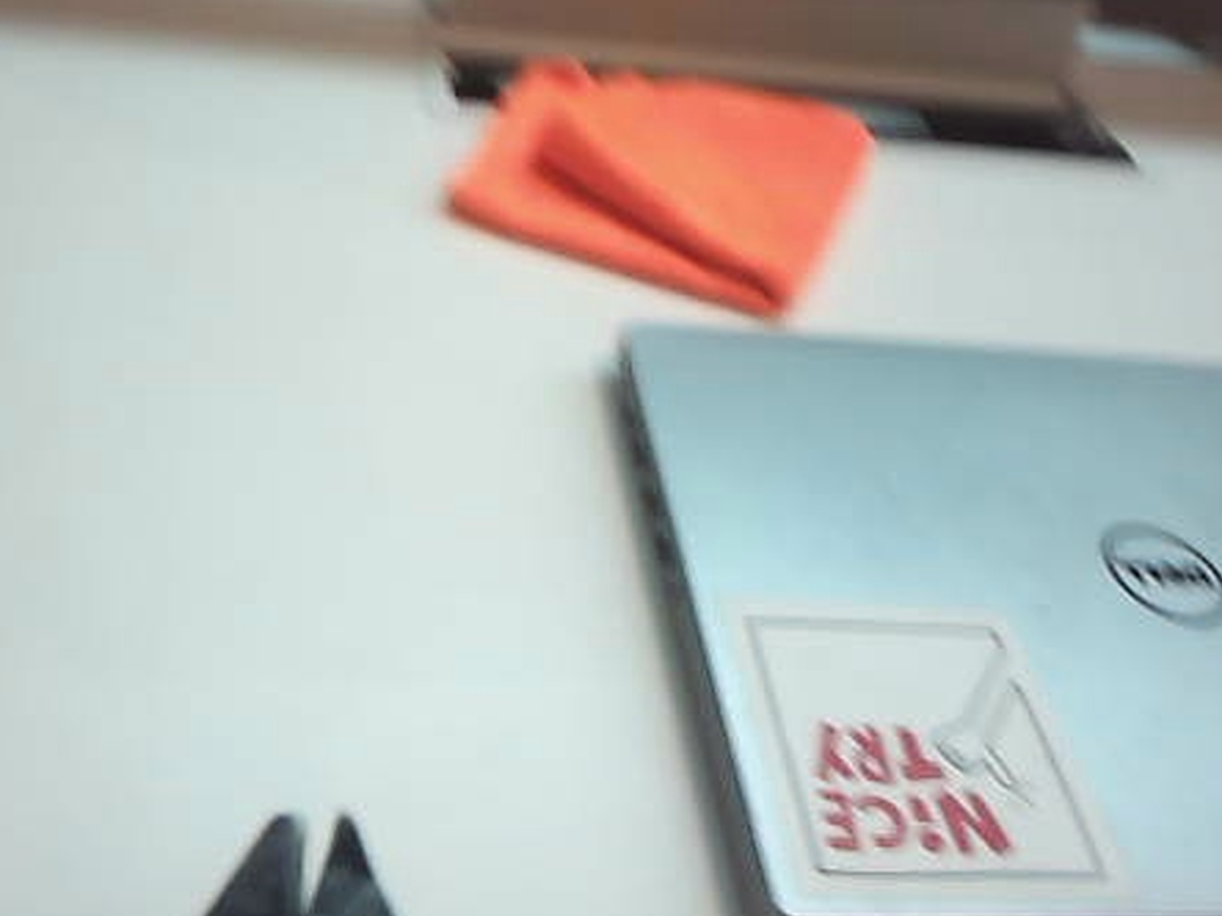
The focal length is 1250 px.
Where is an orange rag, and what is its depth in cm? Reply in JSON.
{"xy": [707, 188], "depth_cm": 55.7}
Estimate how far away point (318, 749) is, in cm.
33.5
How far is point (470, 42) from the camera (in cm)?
68.9
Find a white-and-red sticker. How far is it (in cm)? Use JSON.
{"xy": [922, 760], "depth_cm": 33.7}
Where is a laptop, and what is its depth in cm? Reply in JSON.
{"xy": [977, 589], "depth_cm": 38.9}
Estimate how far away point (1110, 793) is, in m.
0.34
